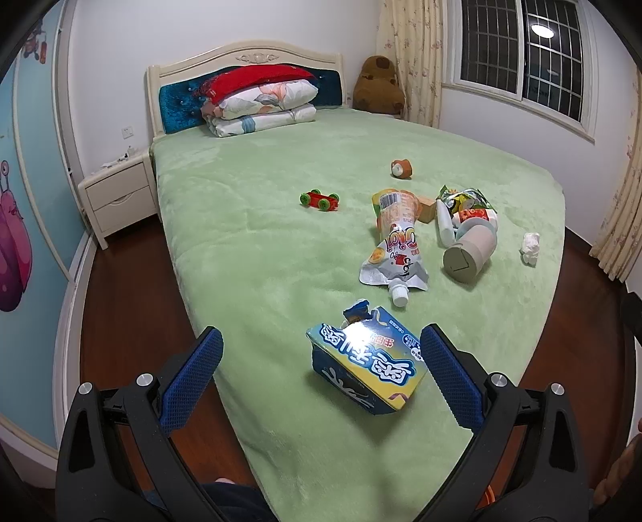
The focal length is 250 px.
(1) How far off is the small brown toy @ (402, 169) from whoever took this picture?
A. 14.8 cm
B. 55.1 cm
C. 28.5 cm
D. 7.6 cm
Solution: B
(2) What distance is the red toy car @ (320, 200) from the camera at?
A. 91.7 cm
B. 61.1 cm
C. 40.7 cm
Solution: C
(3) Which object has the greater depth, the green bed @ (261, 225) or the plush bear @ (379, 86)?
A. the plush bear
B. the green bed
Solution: A
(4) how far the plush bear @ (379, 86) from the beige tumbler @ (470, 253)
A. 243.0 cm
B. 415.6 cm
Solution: A
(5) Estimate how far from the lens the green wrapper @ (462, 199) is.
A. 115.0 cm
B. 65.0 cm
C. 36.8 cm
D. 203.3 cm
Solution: C
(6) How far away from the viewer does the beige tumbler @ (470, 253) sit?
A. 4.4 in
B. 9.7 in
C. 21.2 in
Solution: B
